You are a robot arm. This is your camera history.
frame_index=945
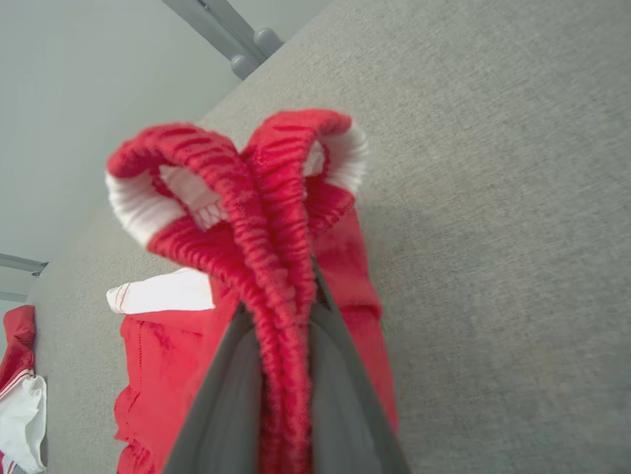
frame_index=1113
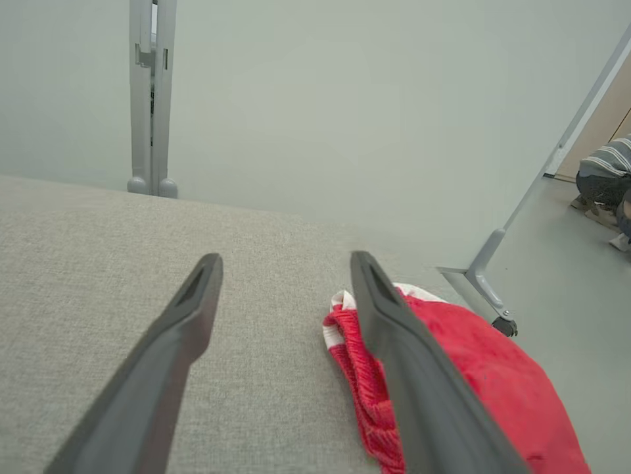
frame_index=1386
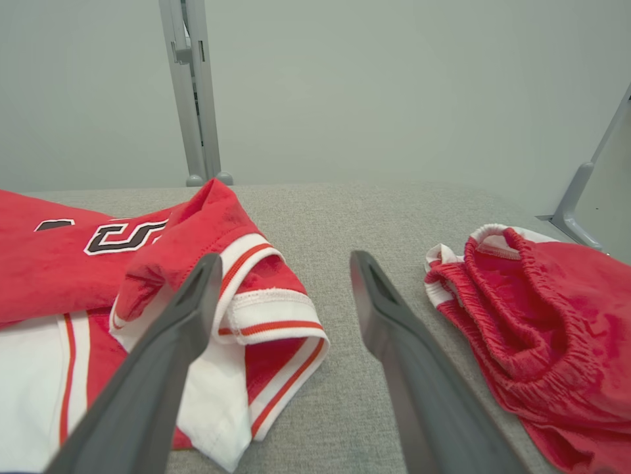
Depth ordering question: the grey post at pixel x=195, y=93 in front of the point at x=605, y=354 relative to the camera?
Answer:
no
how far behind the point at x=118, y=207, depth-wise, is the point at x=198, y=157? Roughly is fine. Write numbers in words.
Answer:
three hundred fifty-five millimetres
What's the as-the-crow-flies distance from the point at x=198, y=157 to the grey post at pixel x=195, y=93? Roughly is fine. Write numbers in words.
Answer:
one hundred thirty-one millimetres
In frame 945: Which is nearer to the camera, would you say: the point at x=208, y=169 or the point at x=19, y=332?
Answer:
the point at x=208, y=169
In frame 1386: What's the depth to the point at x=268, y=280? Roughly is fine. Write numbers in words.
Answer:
one hundred fifty-nine millimetres
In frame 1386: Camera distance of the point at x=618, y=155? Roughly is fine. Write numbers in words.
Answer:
nine hundred twenty-three millimetres
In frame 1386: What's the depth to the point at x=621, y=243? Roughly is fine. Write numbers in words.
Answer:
one thousand seventy-six millimetres
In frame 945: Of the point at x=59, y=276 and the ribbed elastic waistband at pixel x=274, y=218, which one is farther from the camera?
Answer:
the point at x=59, y=276
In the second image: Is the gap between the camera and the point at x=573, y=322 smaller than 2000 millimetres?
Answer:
yes
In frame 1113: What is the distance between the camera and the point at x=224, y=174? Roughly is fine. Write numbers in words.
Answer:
seven hundred twenty millimetres
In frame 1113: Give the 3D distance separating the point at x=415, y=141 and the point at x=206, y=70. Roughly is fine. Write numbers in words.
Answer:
four hundred ninety-five millimetres
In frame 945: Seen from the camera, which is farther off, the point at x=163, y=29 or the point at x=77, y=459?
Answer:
the point at x=163, y=29
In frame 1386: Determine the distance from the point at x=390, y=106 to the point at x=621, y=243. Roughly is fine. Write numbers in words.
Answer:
nine hundred nine millimetres
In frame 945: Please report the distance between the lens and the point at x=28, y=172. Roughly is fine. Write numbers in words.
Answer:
six hundred eighty-seven millimetres
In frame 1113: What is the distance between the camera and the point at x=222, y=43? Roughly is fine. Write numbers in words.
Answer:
five hundred eighty-one millimetres
